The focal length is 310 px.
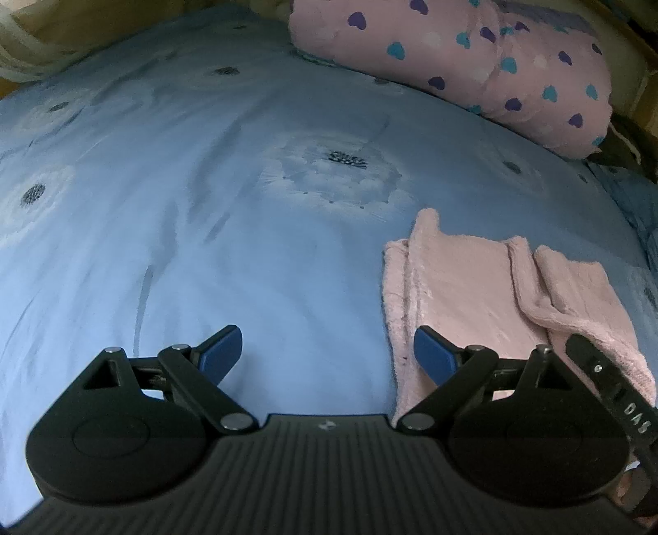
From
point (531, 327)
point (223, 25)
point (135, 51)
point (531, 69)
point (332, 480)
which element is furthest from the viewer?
point (223, 25)

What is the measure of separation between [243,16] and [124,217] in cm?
122.4

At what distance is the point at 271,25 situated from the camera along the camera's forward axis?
0.95 m

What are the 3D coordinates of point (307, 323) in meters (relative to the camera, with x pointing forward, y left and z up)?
(0.207, 0.015, -0.043)

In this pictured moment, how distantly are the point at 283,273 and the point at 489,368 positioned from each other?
0.17 metres

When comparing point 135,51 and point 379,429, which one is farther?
point 135,51

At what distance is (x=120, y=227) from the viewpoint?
0.23m

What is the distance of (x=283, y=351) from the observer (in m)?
0.19

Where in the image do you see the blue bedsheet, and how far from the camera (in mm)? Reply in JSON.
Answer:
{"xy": [185, 231], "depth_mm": 240}

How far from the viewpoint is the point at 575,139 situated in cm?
54.5

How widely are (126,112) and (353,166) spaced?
1.198ft

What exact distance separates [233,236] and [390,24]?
23.10 inches

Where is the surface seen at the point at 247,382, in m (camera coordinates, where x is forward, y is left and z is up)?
(0.173, 0.050, -0.075)

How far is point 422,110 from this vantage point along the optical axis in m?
0.55

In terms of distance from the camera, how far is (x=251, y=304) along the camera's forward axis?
0.686ft

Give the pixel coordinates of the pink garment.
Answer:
[465,288]

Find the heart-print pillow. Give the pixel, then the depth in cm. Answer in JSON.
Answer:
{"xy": [485, 70], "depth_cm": 51.9}

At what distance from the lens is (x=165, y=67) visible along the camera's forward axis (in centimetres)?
50.7

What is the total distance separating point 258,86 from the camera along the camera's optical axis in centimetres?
47.7

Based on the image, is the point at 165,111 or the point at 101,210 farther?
the point at 165,111
